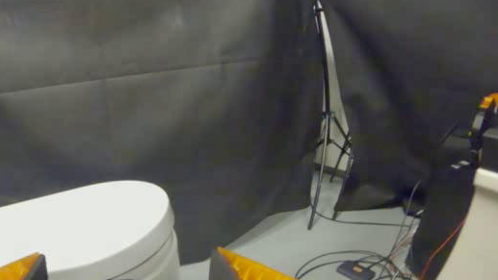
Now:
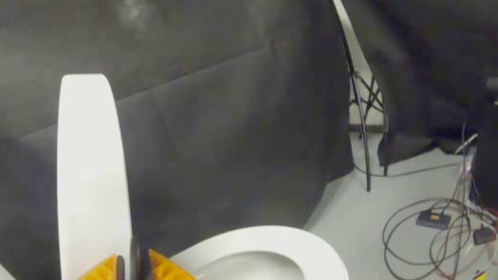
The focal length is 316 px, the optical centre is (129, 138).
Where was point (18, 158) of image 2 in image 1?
out of view
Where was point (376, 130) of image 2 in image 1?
[342, 175]
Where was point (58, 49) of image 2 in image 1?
[42, 34]
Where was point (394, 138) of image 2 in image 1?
[358, 187]
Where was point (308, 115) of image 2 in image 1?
[250, 134]
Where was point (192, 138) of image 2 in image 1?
[125, 126]
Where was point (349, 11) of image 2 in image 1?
[335, 49]
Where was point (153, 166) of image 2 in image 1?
[87, 142]
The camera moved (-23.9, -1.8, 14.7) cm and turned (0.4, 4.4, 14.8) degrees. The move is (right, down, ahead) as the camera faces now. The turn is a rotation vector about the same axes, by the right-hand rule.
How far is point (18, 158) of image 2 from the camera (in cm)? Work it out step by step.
In image 1: out of view, so can't triangulate
Estimated depth ≈ 68.3 cm
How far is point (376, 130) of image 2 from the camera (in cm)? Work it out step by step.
In image 1: (342, 175)
Lens distortion: too large to triangulate
Estimated depth ≈ 119.7 cm
